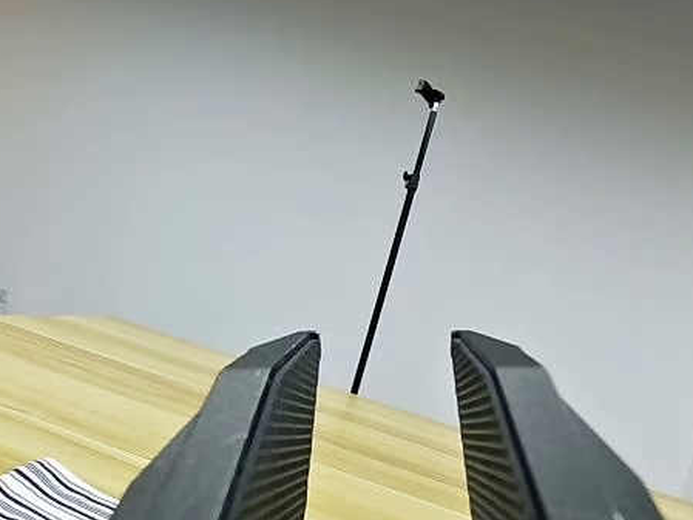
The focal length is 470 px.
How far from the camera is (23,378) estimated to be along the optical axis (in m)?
0.560

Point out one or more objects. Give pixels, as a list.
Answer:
- thin black stand (398, 227)
- white wall (133, 116)

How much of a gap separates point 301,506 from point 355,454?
530 millimetres

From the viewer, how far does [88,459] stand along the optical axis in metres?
0.412

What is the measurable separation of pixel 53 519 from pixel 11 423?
0.164m

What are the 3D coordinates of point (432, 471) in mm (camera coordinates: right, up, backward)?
(110, -271, -568)

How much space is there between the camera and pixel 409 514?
1.434ft

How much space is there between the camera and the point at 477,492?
74 millimetres

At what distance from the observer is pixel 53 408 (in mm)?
500

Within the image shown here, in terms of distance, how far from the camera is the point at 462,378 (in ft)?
0.289

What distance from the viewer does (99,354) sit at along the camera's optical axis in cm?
73.7

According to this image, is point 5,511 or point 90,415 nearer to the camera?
point 5,511

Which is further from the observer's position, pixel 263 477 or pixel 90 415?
pixel 90 415

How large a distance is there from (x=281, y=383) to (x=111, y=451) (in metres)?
0.444

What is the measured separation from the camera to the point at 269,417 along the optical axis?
2.61 inches

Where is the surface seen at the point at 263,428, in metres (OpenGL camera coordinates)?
(-0.012, -0.023, -0.064)

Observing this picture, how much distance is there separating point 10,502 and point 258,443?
37.3cm
